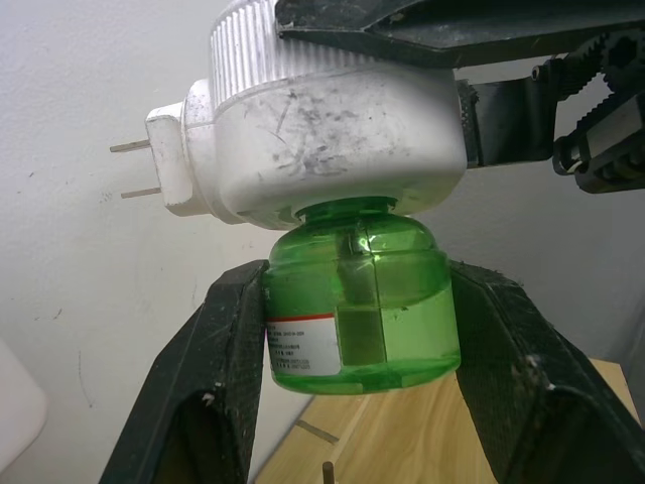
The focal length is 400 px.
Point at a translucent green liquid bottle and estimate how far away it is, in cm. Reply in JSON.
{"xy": [357, 309], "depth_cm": 7.4}
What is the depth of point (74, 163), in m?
0.18
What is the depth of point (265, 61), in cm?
6.8
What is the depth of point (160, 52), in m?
0.21
